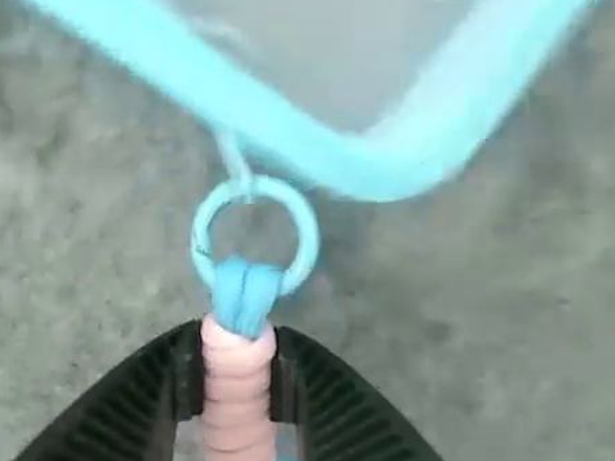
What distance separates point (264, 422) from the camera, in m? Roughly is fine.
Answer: The depth is 0.13 m.
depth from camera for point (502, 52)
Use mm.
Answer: Point (502, 52) sits about 144 mm away.
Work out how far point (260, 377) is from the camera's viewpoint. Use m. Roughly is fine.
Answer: 0.13 m.
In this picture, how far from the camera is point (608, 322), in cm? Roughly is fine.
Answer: 17 cm or so.
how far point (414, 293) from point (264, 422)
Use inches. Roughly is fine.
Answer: That's roughly 2 in.
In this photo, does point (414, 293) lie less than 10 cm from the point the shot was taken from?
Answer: Nope.
